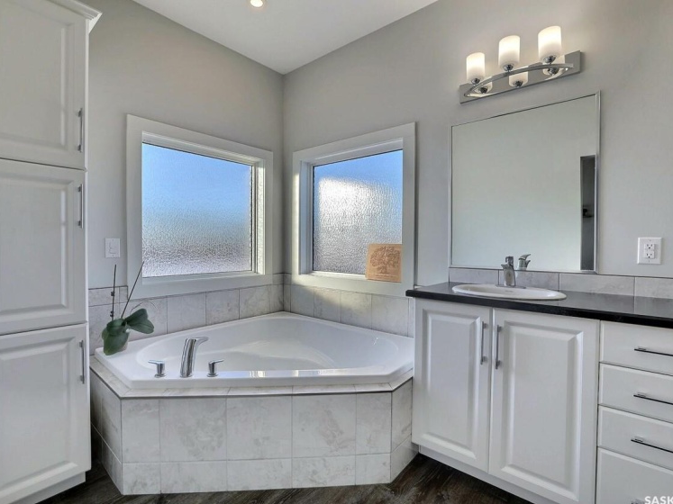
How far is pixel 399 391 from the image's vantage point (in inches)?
66.9

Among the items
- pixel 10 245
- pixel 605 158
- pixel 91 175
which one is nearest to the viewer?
pixel 10 245

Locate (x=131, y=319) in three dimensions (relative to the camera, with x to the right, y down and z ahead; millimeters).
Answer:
(-1127, 373, 1909)

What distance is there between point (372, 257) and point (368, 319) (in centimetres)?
45

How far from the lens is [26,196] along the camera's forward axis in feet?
4.60

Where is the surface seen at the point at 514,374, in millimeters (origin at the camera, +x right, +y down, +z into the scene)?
(763, 526, 1491)

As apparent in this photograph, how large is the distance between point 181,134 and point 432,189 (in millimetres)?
1744

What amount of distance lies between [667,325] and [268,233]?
253cm

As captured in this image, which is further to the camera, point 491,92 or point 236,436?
point 491,92

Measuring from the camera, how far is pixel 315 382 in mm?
1660

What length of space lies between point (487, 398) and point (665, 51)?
5.62ft

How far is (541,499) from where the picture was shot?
1495mm

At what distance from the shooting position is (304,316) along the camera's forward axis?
295 cm

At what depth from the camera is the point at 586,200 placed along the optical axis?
1.73 metres

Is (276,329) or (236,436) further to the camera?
(276,329)

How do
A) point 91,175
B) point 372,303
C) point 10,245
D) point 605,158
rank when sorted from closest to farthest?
point 10,245 → point 605,158 → point 91,175 → point 372,303

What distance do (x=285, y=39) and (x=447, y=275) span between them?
2.06 meters

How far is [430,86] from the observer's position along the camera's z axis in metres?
2.23

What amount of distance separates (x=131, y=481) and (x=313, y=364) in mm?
1290

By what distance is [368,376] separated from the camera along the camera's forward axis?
66.6 inches

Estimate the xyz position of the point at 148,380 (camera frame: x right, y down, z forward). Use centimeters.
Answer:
(-86, 59, 160)

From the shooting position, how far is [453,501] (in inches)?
62.3
